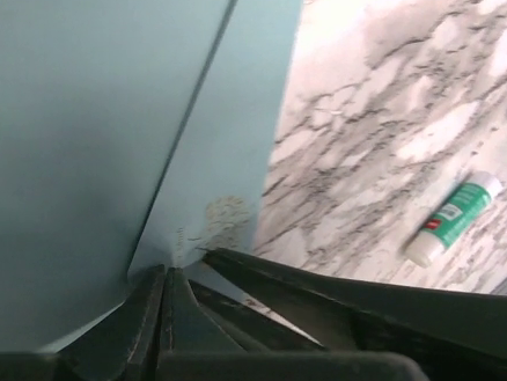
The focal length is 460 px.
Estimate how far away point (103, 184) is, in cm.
12.3
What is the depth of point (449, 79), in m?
0.220
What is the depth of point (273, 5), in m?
0.129
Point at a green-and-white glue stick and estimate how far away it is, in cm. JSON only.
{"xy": [477, 191], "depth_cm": 28.9}
